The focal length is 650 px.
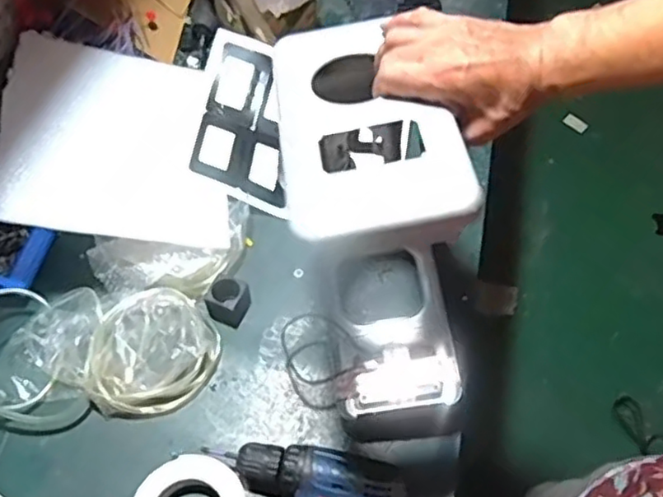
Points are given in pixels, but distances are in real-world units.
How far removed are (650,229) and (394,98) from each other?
1.441 meters

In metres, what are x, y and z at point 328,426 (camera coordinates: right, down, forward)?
(-0.004, 0.209, 0.763)

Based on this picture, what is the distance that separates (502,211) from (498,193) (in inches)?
1.93

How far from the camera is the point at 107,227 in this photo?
0.777 metres

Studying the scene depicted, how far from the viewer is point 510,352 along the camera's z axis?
5.290 ft

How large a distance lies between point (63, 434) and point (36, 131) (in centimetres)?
36.2

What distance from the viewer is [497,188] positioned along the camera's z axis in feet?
5.575

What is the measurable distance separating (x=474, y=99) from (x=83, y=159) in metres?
0.509

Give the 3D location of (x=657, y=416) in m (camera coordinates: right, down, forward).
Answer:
(0.748, 0.387, 1.491)

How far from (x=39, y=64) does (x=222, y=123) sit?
0.247 metres

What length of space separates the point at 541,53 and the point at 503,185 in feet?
4.129

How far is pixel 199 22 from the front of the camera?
1040mm

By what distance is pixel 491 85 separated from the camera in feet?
1.627

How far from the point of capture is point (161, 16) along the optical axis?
1043mm

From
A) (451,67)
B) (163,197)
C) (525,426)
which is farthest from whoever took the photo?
(525,426)

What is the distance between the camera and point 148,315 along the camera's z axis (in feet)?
2.580

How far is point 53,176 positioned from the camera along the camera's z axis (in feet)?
2.513

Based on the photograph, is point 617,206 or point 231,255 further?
point 617,206

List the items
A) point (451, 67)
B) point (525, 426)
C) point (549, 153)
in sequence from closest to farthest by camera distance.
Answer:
point (451, 67), point (525, 426), point (549, 153)

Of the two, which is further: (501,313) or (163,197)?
(501,313)

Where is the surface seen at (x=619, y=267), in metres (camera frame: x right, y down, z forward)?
(0.745, 0.050, 1.680)

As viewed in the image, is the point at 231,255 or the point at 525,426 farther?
the point at 525,426

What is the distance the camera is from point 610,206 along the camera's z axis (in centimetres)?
173.9
